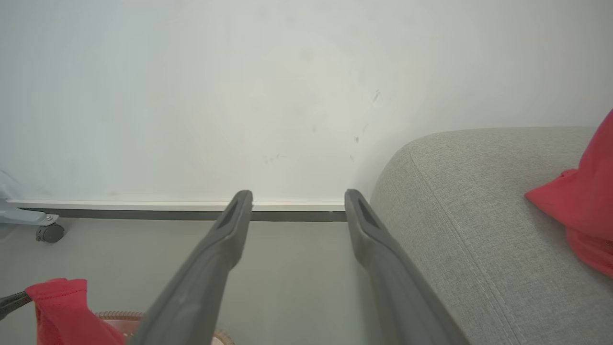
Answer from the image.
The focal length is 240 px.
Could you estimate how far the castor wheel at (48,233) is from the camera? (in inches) 25.9
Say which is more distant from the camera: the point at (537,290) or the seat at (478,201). seat at (478,201)
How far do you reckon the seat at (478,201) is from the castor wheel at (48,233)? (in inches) 40.1
